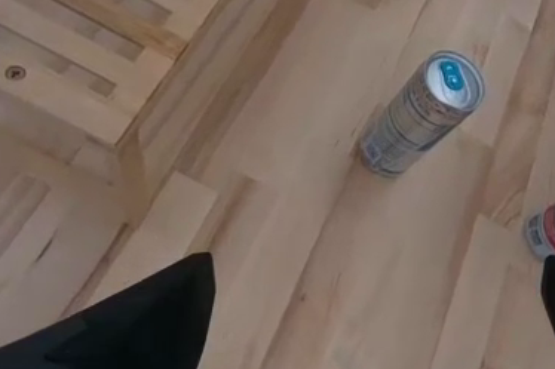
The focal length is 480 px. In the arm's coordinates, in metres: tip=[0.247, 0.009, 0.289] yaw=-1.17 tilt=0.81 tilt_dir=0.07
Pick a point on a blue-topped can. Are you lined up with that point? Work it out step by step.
Blue-topped can: at (439, 97)
Spot straight below the gripper: (238, 366)
Error right in the image ~ 0.112 m
Error up in the image ~ 0.177 m
Image right, in the arm's axes = (cos(yaw), sin(yaw)) = (cos(-1.17), sin(-1.17)) = (0.390, -0.921)
Image up, in the arm's axes = (-sin(yaw), cos(yaw)) = (0.921, 0.390)
Move = error right * image right + error up * image up = 0.112 * (0.390, -0.921) + 0.177 * (0.921, 0.390) = (0.207, -0.034) m
New position = tip + move = (0.247, 0.009) + (0.207, -0.034) = (0.454, -0.025) m
Distance to move = sqrt(0.207**2 + (-0.034)**2) = 0.210 m
Lined up (within 0.02 m)? 0.210 >= 0.02, so no
